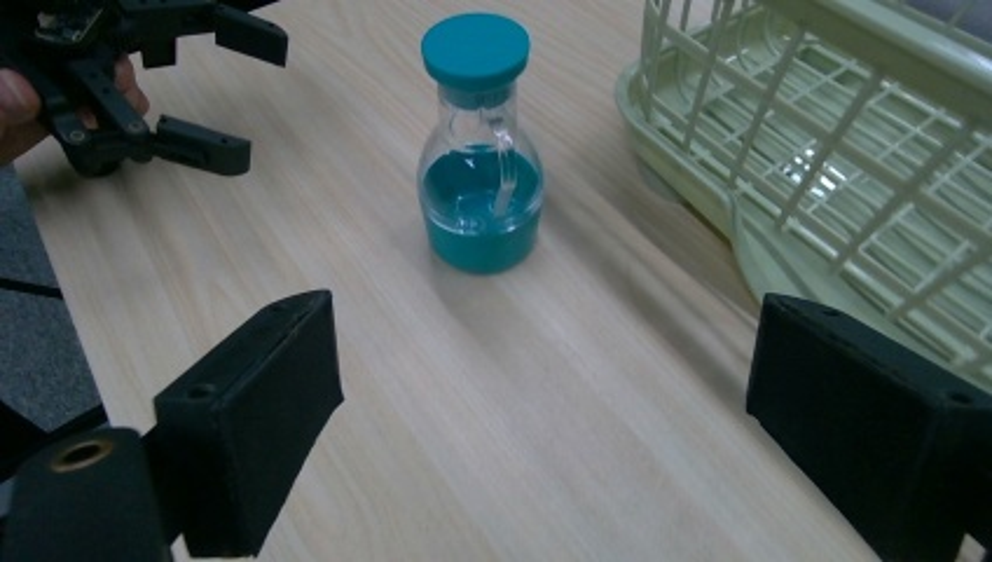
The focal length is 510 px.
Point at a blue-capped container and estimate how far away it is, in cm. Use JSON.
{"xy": [480, 179], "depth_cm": 23.0}
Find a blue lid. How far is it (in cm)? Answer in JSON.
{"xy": [476, 45], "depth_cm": 19.4}
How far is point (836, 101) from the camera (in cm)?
31.6
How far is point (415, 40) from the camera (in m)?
0.392
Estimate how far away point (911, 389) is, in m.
0.065
